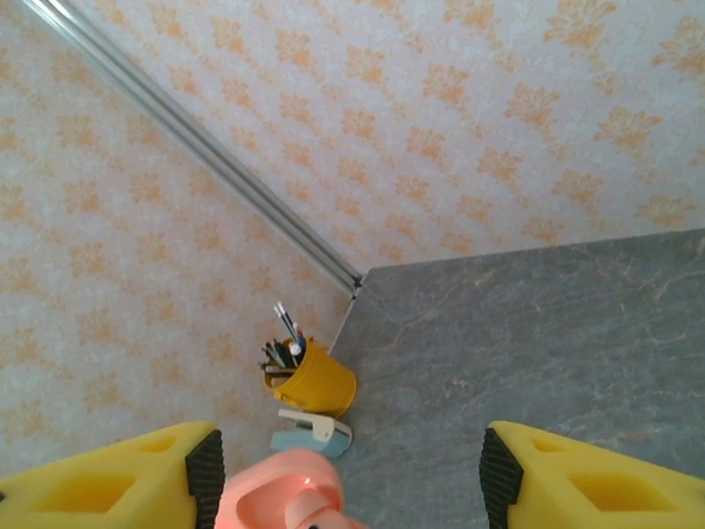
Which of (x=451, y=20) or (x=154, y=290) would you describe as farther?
(x=154, y=290)

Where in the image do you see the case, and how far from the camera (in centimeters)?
[255, 510], 12.3 centimeters

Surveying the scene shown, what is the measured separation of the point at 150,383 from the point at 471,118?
59.0cm

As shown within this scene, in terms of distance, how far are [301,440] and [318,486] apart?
0.62 meters

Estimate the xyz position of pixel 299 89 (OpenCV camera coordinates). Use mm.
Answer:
(-70, -230, 614)

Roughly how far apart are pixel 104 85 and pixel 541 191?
64.8 cm

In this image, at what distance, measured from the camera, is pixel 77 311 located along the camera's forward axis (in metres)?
0.65

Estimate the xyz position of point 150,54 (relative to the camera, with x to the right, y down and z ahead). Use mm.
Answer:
(-295, -306, 677)

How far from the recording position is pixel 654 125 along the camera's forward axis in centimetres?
45.4

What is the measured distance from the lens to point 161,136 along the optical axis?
2.475 feet

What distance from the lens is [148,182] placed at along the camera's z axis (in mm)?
734

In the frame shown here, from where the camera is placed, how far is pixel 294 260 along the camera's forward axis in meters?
0.91

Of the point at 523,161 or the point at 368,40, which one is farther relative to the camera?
the point at 523,161

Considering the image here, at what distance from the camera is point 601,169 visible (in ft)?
1.71

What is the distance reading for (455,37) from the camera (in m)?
0.47

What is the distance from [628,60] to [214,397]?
718 mm

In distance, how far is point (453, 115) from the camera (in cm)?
54.6
